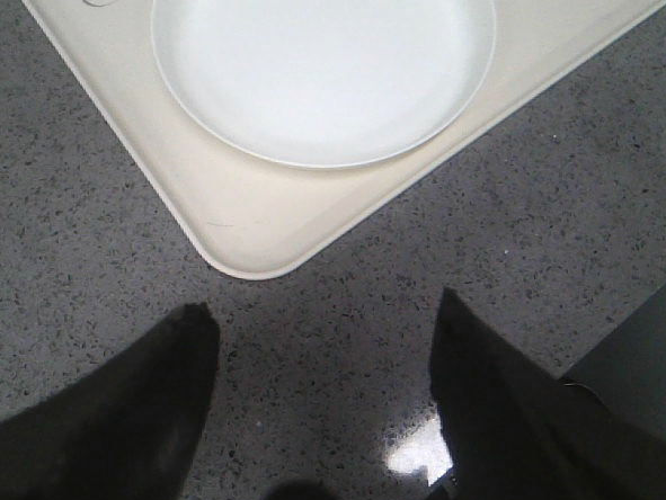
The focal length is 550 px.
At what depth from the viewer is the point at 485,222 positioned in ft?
0.91

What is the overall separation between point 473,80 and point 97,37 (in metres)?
0.21

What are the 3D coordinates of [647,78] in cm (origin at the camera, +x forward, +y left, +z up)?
(30.6, -17.4, 9.5)

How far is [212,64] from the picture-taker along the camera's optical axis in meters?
0.30

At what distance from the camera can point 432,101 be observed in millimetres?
295

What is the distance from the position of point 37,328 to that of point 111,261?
1.71 inches

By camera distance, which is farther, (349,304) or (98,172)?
(98,172)

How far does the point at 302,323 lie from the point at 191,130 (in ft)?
0.39

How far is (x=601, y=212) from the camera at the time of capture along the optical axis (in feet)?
0.92

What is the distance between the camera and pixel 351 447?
0.24 meters

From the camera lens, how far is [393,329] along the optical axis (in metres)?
0.26

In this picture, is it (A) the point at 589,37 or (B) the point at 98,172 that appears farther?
(A) the point at 589,37

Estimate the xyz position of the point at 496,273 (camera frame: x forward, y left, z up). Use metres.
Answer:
(0.271, -0.079, -0.011)

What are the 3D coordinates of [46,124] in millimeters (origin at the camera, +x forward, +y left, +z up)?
(293, 153, 67)

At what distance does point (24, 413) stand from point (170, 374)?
0.03 metres

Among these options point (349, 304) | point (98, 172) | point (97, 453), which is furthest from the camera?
point (98, 172)

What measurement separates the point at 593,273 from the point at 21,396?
270mm

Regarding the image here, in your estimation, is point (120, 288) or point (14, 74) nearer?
point (120, 288)

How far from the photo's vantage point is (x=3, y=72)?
0.996 feet

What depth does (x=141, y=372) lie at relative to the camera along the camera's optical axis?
0.285ft

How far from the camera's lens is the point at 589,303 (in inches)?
10.49

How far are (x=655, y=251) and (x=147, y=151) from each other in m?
0.26

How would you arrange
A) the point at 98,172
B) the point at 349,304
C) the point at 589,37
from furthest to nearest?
the point at 589,37 > the point at 98,172 > the point at 349,304
